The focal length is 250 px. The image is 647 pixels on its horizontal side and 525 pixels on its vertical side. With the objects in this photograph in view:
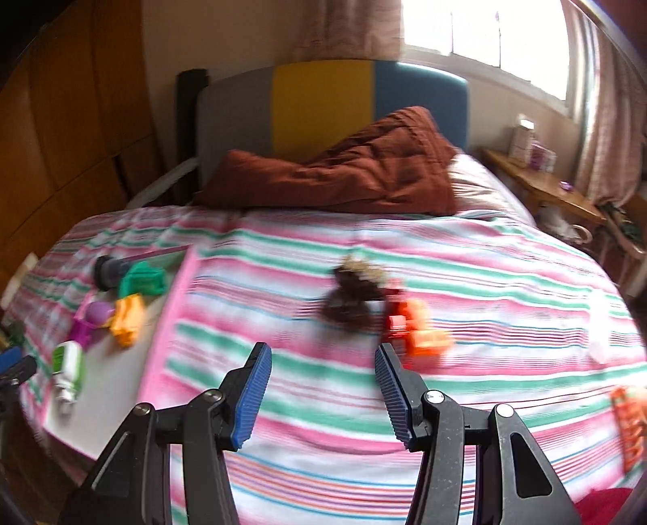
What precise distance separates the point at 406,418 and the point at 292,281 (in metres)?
0.249

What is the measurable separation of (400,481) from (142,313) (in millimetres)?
342

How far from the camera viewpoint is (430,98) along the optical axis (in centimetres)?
65.8

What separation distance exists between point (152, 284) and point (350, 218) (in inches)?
12.72

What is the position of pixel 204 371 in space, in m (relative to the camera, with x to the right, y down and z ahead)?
(-0.114, 0.087, 0.212)

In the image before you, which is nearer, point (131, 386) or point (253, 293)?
point (131, 386)

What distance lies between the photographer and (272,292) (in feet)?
0.960

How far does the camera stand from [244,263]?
0.329 metres

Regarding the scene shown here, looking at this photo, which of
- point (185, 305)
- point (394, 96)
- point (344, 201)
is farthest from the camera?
point (394, 96)

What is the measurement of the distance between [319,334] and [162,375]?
0.564ft

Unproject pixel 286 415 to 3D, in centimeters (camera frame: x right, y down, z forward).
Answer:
(-3.0, 11.3, 18.9)

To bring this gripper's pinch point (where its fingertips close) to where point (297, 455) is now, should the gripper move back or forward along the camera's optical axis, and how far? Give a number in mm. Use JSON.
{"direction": "forward", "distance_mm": 33}

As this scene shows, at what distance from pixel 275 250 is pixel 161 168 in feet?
4.722

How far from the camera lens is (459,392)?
196 millimetres

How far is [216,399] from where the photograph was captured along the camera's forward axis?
0.073 m

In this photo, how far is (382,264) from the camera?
32.6 centimetres

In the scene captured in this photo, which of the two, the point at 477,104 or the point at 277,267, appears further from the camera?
the point at 477,104

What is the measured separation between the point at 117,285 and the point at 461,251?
1.750ft

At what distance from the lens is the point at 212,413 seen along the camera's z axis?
0.224 feet

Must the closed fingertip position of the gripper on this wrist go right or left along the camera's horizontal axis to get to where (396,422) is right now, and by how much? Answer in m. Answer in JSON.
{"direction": "right", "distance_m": 0.026}

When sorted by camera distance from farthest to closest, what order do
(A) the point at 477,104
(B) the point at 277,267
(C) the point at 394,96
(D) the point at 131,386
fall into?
1. (A) the point at 477,104
2. (C) the point at 394,96
3. (B) the point at 277,267
4. (D) the point at 131,386

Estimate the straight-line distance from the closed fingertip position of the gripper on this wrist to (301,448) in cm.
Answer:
10.6

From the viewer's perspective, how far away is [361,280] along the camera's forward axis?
0.240 metres

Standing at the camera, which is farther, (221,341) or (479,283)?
(479,283)

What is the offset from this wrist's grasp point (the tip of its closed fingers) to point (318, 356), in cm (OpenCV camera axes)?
(-0.5, 3.6, 10.4)

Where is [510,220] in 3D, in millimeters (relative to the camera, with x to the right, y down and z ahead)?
(396, -130, 401)

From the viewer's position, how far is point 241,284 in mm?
303
